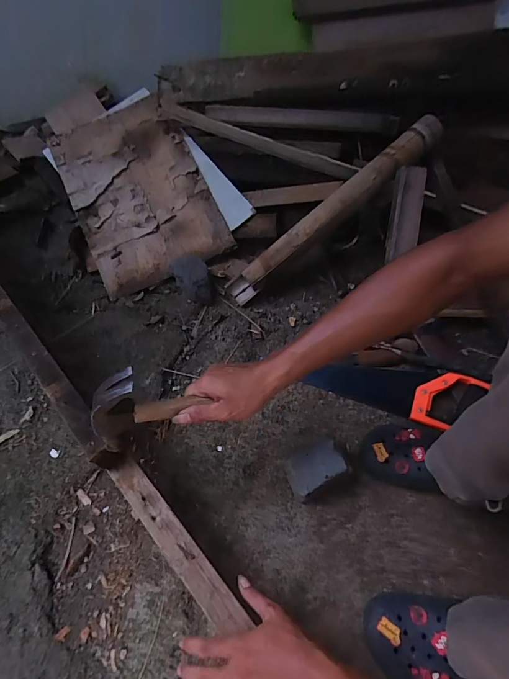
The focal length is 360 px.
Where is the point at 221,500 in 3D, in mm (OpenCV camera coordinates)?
(-55, 271, 608)

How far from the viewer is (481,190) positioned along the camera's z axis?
0.84m

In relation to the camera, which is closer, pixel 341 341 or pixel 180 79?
pixel 341 341

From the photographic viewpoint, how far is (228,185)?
916mm

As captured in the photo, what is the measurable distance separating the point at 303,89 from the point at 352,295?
74.6 centimetres

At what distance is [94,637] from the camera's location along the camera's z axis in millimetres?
525

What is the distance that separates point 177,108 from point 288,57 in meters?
0.28

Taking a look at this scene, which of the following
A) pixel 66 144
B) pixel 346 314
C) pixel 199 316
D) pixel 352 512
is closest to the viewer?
pixel 346 314

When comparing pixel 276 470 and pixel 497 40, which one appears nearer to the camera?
pixel 276 470

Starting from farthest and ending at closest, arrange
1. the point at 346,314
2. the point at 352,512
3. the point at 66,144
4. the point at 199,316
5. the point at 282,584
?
the point at 66,144 → the point at 199,316 → the point at 352,512 → the point at 282,584 → the point at 346,314

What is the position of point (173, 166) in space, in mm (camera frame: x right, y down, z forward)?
(-208, -445, 927)

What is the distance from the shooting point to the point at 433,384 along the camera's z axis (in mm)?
691

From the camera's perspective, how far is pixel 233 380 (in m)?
0.44

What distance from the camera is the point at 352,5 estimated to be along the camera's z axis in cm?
95.5

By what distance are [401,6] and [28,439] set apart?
49.63 inches

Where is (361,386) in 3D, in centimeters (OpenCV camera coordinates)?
(21.3, 9.3, 72.0)

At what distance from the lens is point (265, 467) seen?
2.106 feet

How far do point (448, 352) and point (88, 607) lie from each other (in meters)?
0.81

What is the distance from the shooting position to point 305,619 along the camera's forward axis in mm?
518

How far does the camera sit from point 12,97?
118.4 cm

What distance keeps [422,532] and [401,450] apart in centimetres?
12.9

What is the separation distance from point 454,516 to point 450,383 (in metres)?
0.23
